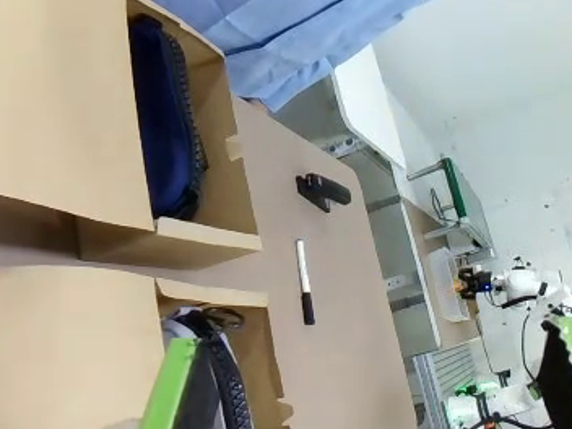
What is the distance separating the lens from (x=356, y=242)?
3.886ft

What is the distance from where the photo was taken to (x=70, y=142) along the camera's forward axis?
0.39 metres

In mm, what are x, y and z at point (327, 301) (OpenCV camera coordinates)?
(67, 143, 959)

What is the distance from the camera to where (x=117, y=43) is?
19.03 inches

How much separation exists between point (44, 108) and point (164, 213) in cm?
22.2

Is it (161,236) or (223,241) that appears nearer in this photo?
(161,236)

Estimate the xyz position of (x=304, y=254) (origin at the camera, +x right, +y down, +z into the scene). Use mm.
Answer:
(29, 63, 935)

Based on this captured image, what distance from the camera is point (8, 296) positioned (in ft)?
1.09

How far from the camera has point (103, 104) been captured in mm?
443

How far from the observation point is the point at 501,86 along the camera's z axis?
10.769 feet

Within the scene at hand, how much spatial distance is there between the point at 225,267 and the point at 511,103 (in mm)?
3189

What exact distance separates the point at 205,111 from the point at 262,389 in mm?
317

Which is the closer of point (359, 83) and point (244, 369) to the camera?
point (244, 369)

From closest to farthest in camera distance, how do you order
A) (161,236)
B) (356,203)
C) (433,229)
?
(161,236), (356,203), (433,229)

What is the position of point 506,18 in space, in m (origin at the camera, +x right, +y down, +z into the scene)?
(1.111, -1.001, 2.746)

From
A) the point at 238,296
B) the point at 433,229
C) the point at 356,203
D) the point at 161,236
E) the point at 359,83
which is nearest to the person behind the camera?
the point at 161,236

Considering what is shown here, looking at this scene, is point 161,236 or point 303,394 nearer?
point 161,236

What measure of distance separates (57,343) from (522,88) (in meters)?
3.44

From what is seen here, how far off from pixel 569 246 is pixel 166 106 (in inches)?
121.75

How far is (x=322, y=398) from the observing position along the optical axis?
0.83 metres

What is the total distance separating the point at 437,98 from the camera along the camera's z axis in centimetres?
335.5

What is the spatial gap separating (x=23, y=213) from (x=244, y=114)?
48.5 centimetres

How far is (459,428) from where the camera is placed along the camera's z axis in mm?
1791
